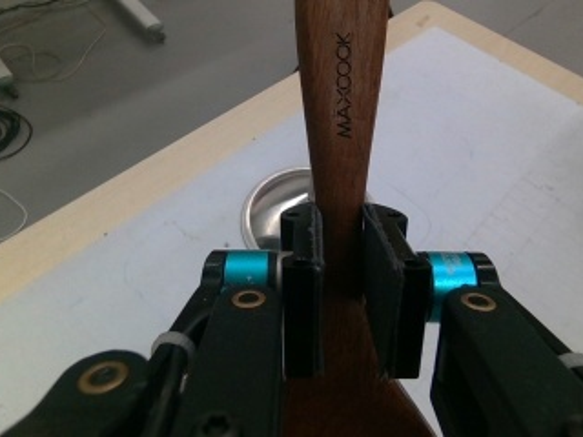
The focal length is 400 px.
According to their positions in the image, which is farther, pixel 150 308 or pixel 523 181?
pixel 523 181

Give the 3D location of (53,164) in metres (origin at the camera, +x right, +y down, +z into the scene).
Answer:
(-0.745, -0.169, 1.254)

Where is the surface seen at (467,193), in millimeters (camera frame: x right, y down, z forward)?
(205, -29, 455)

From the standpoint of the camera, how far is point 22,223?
1.13 m

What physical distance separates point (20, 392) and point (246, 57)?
1.49 metres

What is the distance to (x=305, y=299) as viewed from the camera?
7.9 cm

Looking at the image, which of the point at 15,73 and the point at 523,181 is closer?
the point at 523,181

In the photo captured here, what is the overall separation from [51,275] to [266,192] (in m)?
0.22

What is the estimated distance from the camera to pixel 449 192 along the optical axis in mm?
456

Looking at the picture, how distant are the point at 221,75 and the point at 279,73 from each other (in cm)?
22.4

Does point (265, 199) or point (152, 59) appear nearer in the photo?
point (265, 199)

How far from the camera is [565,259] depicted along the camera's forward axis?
413 millimetres

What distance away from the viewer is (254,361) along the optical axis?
0.178 feet

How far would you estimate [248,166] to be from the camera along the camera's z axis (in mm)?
463

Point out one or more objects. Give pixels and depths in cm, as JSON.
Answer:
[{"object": "handle", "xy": [337, 101], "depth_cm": 9.5}]

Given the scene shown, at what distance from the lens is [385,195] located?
0.45 m

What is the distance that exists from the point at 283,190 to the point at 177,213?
0.12 meters

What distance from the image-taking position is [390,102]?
53.6 cm
